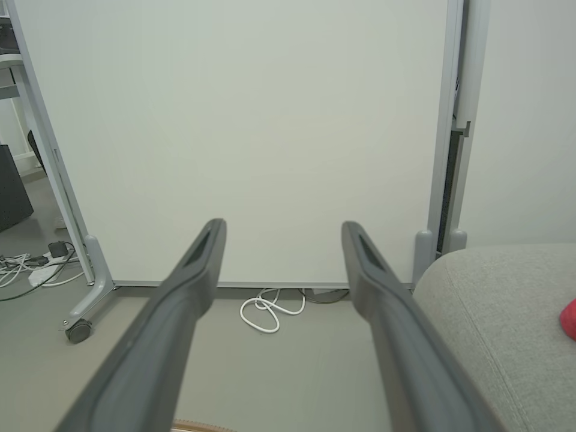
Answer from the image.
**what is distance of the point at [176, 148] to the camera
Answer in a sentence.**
It's roughly 73.7 cm from the lens.

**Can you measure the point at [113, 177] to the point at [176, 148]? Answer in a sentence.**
I'd say 21.3 cm.

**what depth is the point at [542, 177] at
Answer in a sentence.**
The point at [542, 177] sits about 65.3 cm away.

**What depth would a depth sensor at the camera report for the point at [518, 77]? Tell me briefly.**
Close to 58.0 cm.

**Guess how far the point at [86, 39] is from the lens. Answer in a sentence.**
I'd estimate 65.5 cm.

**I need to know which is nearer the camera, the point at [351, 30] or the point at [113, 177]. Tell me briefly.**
Going with the point at [351, 30].

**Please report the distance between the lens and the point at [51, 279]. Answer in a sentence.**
The point at [51, 279] sits about 112.0 cm away.

